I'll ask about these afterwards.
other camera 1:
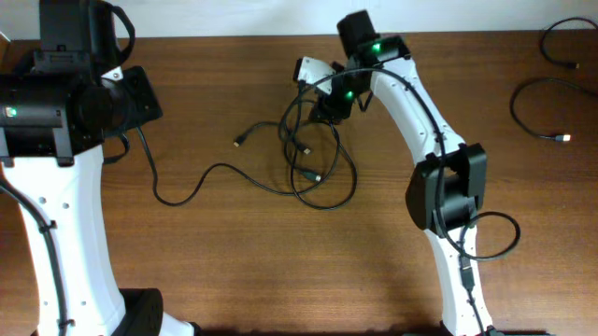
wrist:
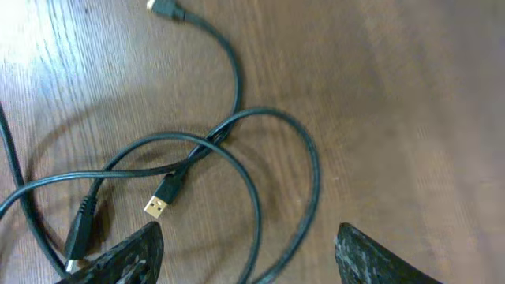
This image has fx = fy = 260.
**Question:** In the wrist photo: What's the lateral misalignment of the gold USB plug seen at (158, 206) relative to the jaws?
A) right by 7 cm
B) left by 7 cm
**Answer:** B)

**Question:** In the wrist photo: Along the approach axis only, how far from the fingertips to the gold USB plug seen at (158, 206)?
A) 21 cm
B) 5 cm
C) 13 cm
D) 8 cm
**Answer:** D)

